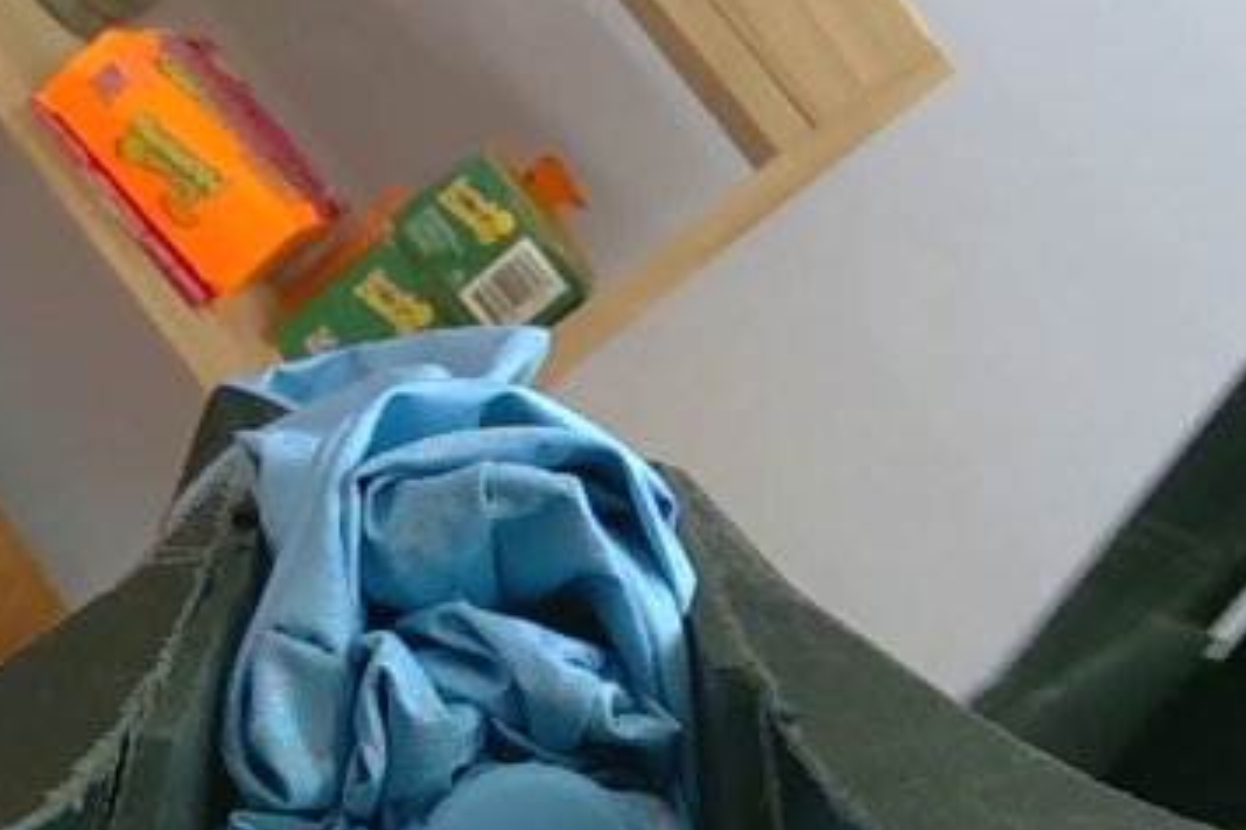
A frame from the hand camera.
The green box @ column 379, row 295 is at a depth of 0.598 m.
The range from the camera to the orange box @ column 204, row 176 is 0.567 m.
